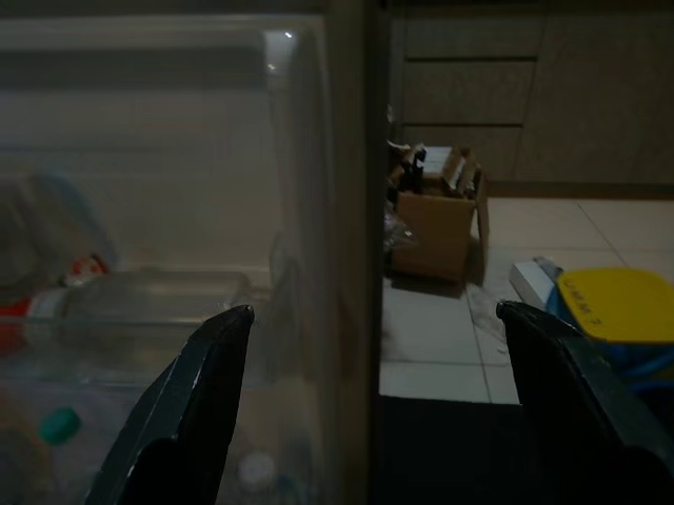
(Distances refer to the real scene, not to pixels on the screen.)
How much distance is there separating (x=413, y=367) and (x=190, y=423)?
1.084 m

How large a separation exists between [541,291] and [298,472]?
3.372 ft

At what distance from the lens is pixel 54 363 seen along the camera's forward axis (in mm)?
282

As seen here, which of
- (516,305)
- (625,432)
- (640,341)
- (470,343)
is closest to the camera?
(625,432)

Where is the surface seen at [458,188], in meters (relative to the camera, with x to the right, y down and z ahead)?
(0.342, -0.167, 1.214)

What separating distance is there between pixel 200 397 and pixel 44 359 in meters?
0.272

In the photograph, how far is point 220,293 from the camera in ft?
0.992

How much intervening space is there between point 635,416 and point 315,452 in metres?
0.299

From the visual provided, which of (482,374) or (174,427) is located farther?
(482,374)

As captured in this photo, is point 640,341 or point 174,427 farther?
point 640,341

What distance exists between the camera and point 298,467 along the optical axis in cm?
33.4

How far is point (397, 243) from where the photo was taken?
0.985 meters

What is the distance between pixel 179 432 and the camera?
0.220ft

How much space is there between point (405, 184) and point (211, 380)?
1.191 m

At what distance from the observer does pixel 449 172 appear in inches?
47.93

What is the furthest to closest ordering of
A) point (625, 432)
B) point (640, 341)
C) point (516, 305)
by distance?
1. point (640, 341)
2. point (516, 305)
3. point (625, 432)

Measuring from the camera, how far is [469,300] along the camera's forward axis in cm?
126.2

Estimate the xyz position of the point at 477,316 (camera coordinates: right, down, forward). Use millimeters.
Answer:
(396, 195, 1213)

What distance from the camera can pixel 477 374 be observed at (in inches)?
41.96

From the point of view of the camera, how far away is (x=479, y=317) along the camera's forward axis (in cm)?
120.9

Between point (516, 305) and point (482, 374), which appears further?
point (482, 374)

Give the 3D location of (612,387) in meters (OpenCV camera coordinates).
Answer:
(0.046, 0.024, 0.072)

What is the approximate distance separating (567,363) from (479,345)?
113.0 cm
